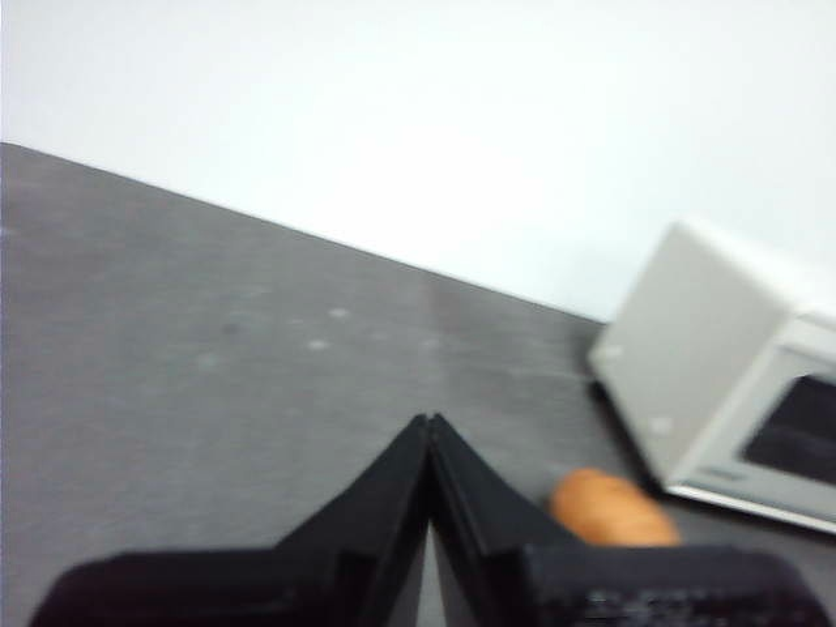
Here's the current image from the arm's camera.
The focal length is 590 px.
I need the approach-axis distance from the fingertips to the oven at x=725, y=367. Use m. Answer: about 0.313 meters
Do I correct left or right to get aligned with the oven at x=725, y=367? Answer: right
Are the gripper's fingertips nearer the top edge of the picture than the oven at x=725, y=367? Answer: no
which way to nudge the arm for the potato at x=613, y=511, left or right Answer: right
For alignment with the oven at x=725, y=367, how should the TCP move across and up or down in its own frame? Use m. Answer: 0.229 meters to the right; 0.129 meters down
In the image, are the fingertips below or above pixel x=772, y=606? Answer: above
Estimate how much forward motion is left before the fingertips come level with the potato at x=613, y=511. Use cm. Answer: about 22.2 centimeters
